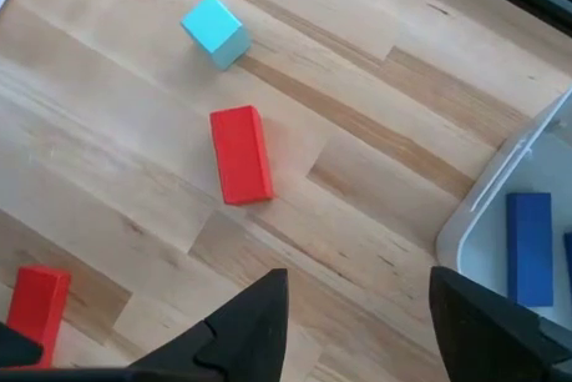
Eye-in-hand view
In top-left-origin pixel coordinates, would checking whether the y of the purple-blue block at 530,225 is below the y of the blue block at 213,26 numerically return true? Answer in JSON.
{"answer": "no"}
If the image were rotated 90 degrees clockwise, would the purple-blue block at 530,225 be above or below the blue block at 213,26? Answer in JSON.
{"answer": "below"}
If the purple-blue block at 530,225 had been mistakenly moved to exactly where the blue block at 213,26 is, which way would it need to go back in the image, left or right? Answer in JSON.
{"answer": "right"}
